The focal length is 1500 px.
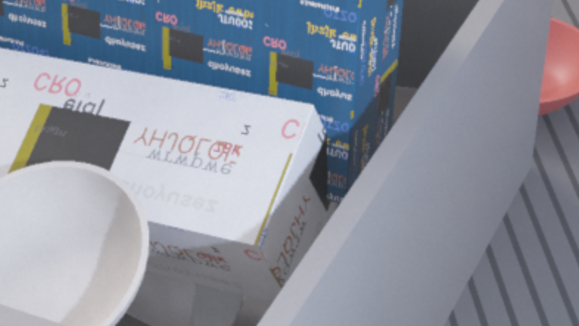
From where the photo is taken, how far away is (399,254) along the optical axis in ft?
2.229

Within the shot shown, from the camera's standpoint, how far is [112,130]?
2.296 feet

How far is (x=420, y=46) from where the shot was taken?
88.8 centimetres

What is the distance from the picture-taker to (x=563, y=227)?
2.854 ft

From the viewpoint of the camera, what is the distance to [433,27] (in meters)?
0.877

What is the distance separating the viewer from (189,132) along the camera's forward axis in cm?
68.8

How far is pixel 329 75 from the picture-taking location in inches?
26.85

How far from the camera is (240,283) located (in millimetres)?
705
